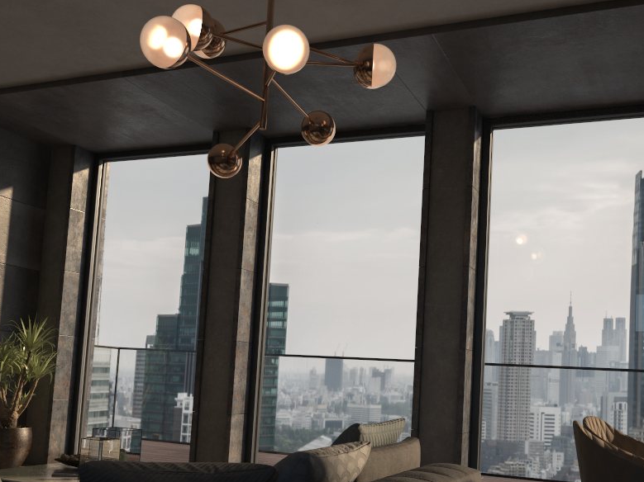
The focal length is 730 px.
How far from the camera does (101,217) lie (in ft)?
23.6

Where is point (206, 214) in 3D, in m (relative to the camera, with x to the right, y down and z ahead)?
(-1.04, -0.24, 6.69)

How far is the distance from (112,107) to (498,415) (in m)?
3.87

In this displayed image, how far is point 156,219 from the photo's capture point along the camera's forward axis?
272 inches

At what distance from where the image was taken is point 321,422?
5829 millimetres

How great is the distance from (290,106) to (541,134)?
191 centimetres

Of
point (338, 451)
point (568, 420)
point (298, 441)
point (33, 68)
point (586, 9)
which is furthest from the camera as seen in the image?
point (298, 441)

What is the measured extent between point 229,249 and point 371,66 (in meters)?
3.13

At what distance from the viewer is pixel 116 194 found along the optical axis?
718 centimetres

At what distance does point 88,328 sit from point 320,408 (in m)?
2.57

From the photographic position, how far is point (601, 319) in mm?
5088

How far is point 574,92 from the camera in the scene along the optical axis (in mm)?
5129

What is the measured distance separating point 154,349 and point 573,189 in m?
3.87

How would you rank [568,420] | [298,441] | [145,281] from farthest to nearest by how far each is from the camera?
[145,281] → [298,441] → [568,420]

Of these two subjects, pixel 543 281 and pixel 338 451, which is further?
pixel 543 281

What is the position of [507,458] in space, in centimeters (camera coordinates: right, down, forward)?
(135, 158, 516)

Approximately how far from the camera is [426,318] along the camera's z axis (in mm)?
5356

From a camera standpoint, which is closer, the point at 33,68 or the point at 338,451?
the point at 338,451

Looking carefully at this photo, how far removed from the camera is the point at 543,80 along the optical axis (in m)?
4.98

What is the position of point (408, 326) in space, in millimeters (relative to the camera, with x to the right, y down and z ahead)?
(681, 671, 5678)

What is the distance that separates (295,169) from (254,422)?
7.18 feet

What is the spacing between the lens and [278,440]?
596 centimetres

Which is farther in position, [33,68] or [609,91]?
[33,68]
